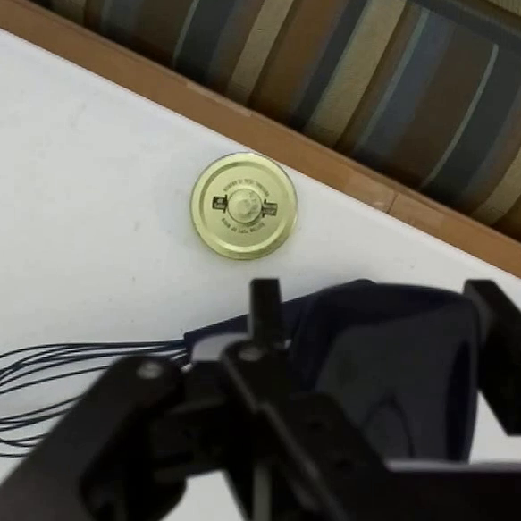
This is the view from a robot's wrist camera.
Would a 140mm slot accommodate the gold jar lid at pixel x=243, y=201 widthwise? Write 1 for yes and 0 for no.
1
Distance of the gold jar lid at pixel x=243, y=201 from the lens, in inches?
16.1in
